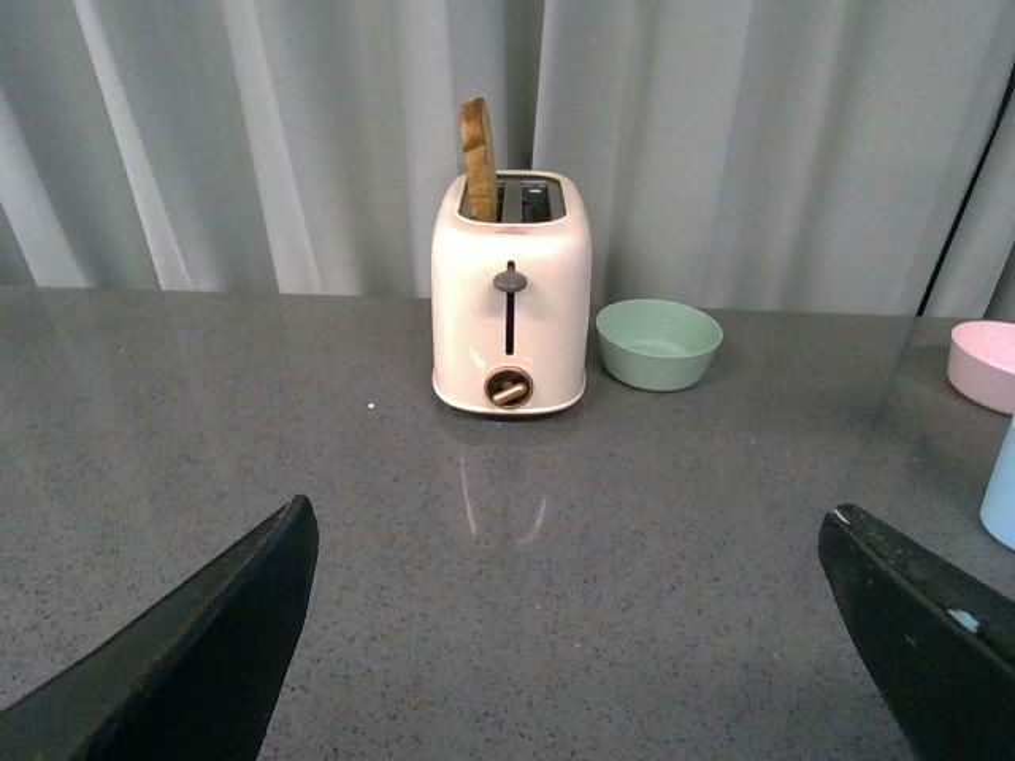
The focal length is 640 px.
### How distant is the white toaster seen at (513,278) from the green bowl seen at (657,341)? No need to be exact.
27 centimeters.

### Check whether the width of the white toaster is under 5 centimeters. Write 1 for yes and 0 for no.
0

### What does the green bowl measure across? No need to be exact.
11 centimeters.

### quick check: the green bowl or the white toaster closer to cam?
The white toaster.

